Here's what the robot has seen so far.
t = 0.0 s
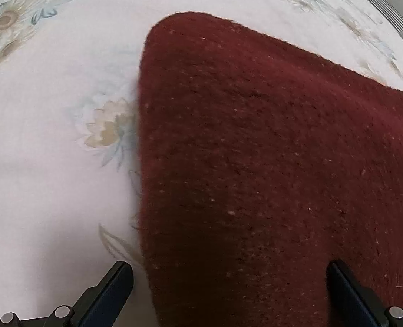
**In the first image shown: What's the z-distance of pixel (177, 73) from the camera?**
approx. 118 mm

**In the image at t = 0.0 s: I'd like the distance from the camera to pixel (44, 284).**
approx. 91 mm

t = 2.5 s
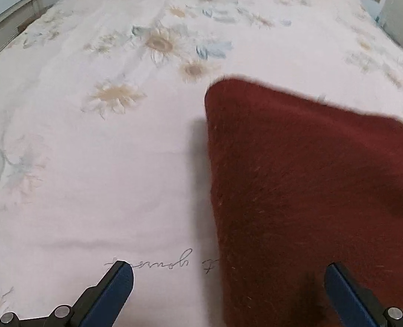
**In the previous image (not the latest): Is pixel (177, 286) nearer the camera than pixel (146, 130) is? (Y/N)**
Y

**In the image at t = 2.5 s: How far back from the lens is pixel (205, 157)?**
approx. 239 mm

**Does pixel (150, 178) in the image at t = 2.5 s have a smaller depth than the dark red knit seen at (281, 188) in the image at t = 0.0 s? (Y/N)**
N

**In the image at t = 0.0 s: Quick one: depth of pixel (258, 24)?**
approx. 216 mm

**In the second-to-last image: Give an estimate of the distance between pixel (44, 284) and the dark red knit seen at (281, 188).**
approx. 137 mm

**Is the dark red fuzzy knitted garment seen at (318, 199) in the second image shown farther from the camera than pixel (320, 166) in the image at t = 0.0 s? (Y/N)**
Y

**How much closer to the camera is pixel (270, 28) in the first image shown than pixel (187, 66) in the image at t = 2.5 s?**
113 mm

